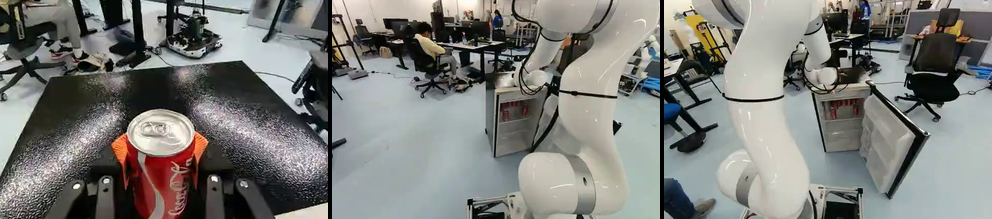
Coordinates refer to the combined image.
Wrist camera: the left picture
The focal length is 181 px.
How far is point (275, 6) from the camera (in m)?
2.74
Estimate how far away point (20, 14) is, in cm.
120.6
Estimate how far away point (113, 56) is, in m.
2.19
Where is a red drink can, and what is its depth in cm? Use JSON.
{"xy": [162, 170], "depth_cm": 13.4}
